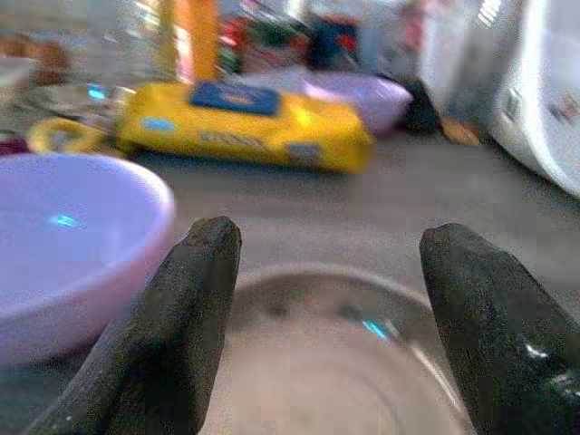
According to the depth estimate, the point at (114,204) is 8.7 inches from the camera.
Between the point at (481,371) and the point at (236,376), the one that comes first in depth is the point at (481,371).
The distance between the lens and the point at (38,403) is 6.2 inches.
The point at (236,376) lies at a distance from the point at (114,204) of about 4.9 inches.
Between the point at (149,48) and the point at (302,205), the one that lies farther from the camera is the point at (149,48).
